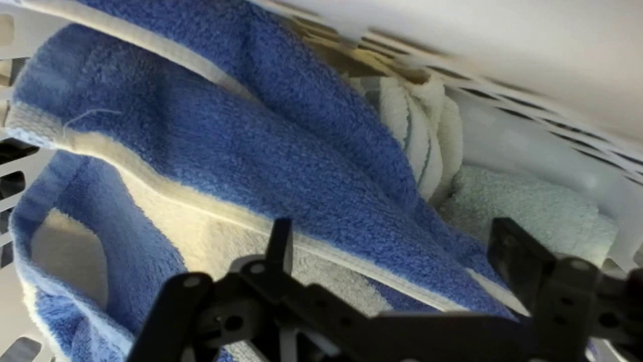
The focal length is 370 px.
Query: Report the depth value at the pale green cloth. In centimetres, please.
Result: The distance from the camera to the pale green cloth is 26.8 centimeters.
Query: Point to a white striped cloth, then give the depth in centimetres.
Result: (x=421, y=136), 19.9 centimeters
Query: Do you have the towel in sight? Return a boolean.
Result: true
